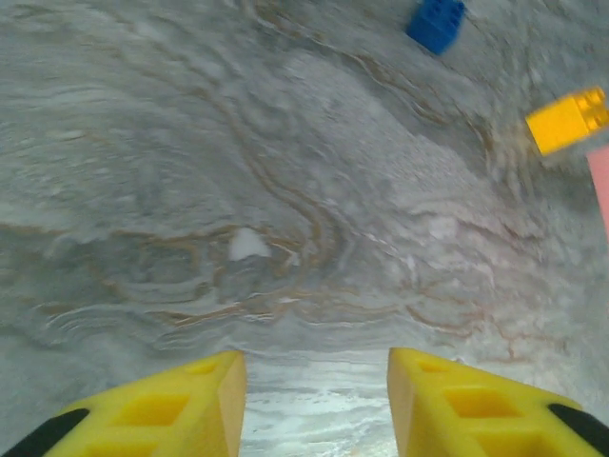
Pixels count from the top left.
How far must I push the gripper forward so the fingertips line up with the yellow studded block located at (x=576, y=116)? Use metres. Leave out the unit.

0.210

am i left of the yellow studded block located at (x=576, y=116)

yes

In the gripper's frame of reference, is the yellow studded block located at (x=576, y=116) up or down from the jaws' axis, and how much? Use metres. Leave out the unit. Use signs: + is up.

0.030

